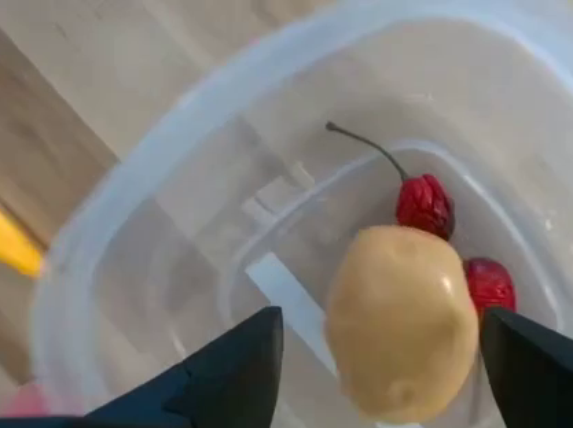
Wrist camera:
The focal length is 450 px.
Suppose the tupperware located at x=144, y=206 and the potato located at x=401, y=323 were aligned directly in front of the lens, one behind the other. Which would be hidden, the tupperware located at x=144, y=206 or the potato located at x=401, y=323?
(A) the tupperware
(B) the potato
A
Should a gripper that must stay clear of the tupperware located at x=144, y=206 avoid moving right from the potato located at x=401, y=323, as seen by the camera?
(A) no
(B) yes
A
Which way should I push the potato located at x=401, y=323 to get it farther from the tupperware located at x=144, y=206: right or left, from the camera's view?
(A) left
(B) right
B
